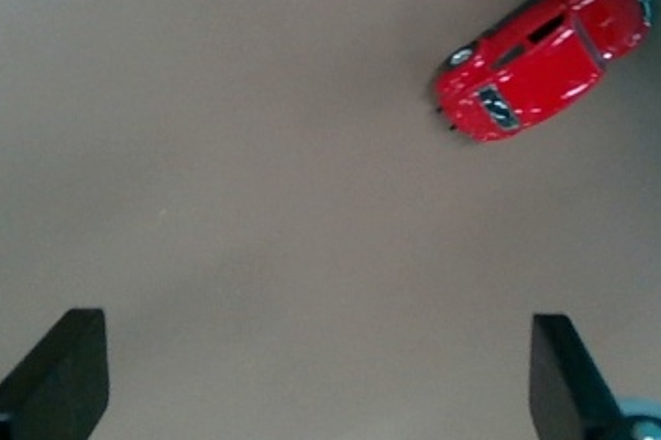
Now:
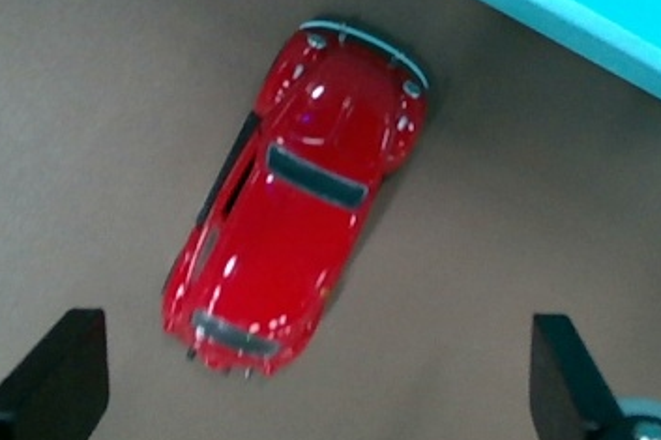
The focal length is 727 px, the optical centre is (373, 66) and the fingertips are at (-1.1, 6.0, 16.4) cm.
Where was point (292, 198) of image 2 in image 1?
[575, 48]
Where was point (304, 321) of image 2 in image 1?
[540, 117]
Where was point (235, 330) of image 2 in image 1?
[505, 104]
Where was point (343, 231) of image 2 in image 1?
[588, 79]
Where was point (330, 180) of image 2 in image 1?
[594, 49]
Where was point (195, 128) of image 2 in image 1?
out of view
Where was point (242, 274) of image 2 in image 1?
[528, 75]
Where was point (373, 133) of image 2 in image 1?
[622, 34]
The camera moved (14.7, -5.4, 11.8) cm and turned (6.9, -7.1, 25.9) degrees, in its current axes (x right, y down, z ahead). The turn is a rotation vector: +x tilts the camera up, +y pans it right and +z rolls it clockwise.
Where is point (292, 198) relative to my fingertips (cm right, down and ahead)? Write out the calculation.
In image 1: (575, 48)
Lens distortion: small
Without the rotation = (575, 48) rotated by (-6.9, 7.1, -25.9) degrees = (662, 23)
Shift in x = 662 - 292 = 370 px
Pixels from centre = 662 - 373 = 289 px
Depth = (focal length * move right - pixels from centre * move ahead) / shift = (727 * 14.7 - 289 * 11.8) / 370 = (10686.9 - 3410.2) / 370 = 7276.7 / 370 = 19.7 cm
Right of the camera = (x - centre x) * depth / focal length = (292 - 373) * 19.7 / 727 = -2.2 cm
Down from the camera = (y - centre y) * depth / focal length = (198 - 66) * 19.7 / 727 = 3.6 cm
Offset = (right, down, depth) - fingertips = (-2.2, 3.6, 19.7) - (-1.1, 6.0, 16.4) = (-1.1, -2.4, 3.3) cm
Would the fingertips close on that exact spot? no
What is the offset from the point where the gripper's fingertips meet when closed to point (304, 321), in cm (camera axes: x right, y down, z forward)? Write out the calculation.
In image 1: (540, 117)
Lens distortion: small
Without the rotation = (540, 117) rotated by (-6.9, 7.1, -25.9) degrees = (663, 104)
Shift in x = 663 - 304 = 359 px
Pixels from centre = 663 - 373 = 290 px
Depth = (focal length * move right - pixels from centre * move ahead) / shift = (727 * 14.7 - 290 * 11.8) / 359 = (10686.9 - 3422) / 359 = 7264.9 / 359 = 20.2 cm
Right of the camera = (x - centre x) * depth / focal length = (304 - 373) * 20.2 / 727 = -1.9 cm
Down from the camera = (y - centre y) * depth / focal length = (321 - 66) * 20.2 / 727 = 7.1 cm
Offset = (right, down, depth) - fingertips = (-1.9, 7.1, 20.2) - (-1.1, 6.0, 16.4) = (-0.8, 1.1, 3.8) cm
Would the fingertips close on that exact spot? no
